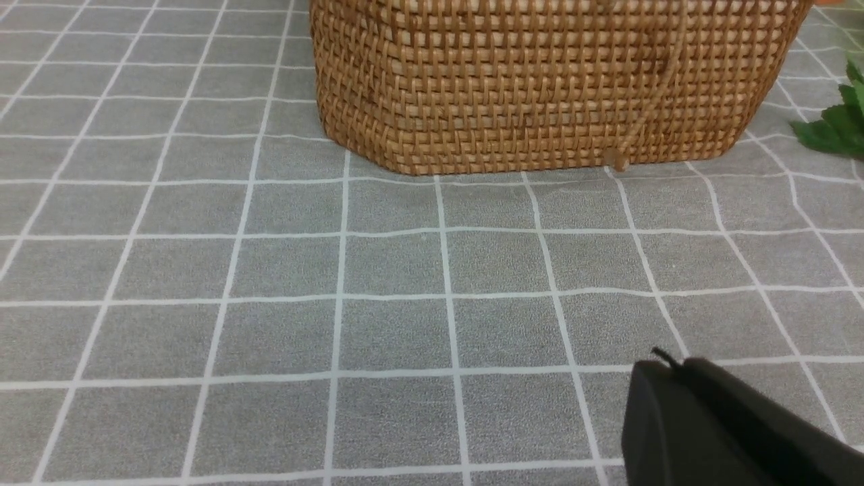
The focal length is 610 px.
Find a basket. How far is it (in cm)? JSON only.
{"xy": [540, 81], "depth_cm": 29.9}
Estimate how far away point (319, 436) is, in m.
0.222
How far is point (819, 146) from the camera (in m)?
0.360
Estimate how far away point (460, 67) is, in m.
0.290
